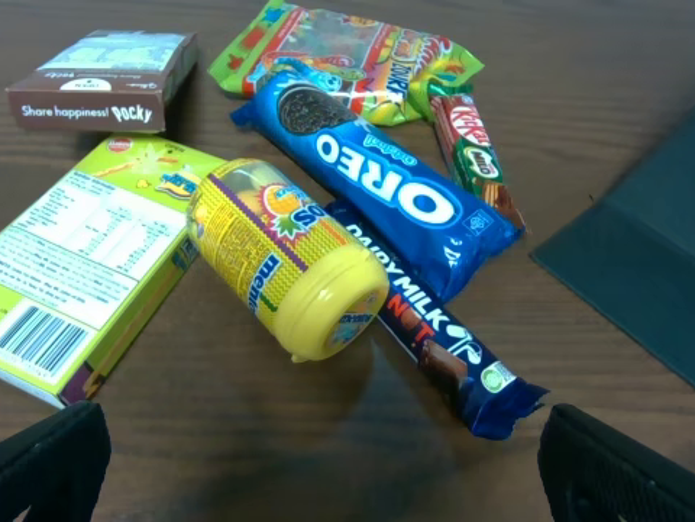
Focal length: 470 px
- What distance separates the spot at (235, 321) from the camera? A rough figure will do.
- 23 centimeters
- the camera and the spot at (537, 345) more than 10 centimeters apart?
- yes
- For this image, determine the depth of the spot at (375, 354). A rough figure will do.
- 23 centimeters
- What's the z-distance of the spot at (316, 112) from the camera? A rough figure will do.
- 27 centimeters
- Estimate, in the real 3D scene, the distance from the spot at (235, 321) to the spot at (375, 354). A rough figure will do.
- 7 centimeters
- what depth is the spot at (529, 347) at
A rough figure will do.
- 24 centimeters
